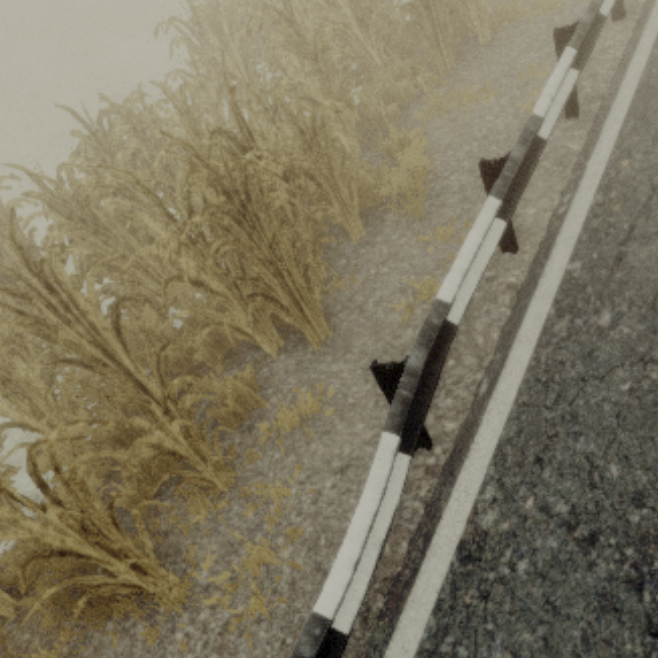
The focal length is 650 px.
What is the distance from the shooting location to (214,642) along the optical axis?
4049 mm

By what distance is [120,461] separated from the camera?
5.17 meters

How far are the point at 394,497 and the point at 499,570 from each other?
0.75m

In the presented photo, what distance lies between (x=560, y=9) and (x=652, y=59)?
2.39m

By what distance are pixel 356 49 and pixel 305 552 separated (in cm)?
693

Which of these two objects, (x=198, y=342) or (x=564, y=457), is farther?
(x=198, y=342)

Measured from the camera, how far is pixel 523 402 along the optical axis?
416cm

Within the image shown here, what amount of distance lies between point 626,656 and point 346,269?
413 cm

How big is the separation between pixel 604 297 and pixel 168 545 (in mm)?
3617

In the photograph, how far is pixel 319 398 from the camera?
5126 mm

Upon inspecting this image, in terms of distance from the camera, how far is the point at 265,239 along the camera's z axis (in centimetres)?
495

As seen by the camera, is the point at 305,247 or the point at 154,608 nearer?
the point at 154,608

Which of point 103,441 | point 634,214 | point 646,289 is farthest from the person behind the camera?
point 103,441

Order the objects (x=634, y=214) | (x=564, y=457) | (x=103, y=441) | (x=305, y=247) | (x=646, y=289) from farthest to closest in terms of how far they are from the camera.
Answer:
1. (x=305, y=247)
2. (x=103, y=441)
3. (x=634, y=214)
4. (x=646, y=289)
5. (x=564, y=457)

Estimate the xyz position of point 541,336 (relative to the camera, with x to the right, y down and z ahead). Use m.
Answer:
(1.53, 0.06, 4.49)

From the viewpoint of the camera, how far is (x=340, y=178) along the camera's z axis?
6.03 meters

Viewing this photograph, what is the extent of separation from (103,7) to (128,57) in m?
7.19

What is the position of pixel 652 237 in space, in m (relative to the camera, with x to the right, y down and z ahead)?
(2.43, -0.68, 4.67)

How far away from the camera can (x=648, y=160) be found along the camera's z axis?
5.30 metres

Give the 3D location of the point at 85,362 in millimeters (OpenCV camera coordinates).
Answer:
(-1835, 269, 5095)

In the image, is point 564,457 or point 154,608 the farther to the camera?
point 154,608

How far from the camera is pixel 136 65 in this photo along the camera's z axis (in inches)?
633

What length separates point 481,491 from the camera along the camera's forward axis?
384 cm
